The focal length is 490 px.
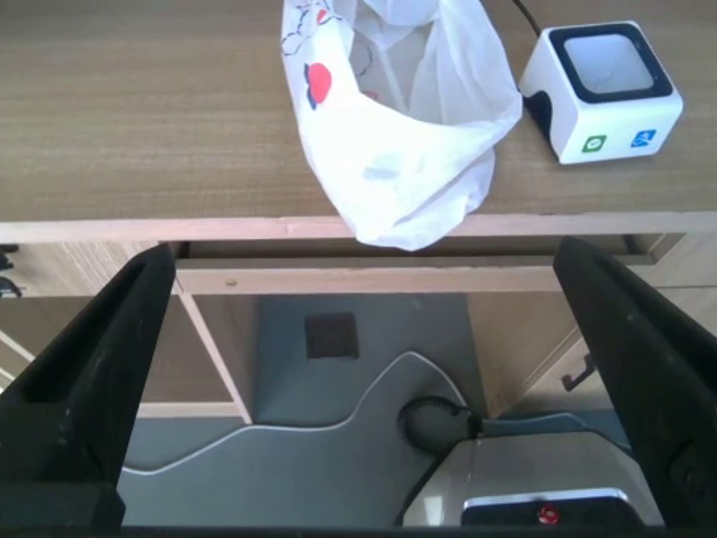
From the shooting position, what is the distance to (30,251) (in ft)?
1.442

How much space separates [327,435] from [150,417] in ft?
1.226

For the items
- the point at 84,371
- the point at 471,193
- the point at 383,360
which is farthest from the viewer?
the point at 383,360

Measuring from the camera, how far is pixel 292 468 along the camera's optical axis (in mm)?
952

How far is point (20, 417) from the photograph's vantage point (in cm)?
7.2

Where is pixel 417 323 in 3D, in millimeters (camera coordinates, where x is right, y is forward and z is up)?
(133, 1144, -129)

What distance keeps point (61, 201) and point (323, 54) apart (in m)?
0.256

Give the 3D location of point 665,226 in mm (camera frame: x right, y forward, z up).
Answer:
(265, 449, 36)

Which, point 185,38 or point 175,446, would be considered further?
point 175,446

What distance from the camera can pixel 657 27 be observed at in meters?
0.599

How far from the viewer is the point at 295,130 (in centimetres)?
46.5

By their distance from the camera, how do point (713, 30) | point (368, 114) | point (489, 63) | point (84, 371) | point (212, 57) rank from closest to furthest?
1. point (84, 371)
2. point (368, 114)
3. point (489, 63)
4. point (212, 57)
5. point (713, 30)

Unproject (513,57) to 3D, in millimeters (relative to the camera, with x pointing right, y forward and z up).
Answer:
(165, 547, 227)

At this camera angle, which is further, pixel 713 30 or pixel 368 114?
pixel 713 30

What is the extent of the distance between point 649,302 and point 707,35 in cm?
65.0

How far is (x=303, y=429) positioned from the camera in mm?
994

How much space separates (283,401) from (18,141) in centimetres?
73.0

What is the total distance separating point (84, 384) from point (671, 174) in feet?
1.683

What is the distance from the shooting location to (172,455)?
3.120ft

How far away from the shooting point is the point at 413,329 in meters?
1.136

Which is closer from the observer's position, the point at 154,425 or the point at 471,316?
the point at 154,425

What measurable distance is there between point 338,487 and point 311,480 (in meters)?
0.054

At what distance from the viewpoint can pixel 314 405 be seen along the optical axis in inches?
40.29
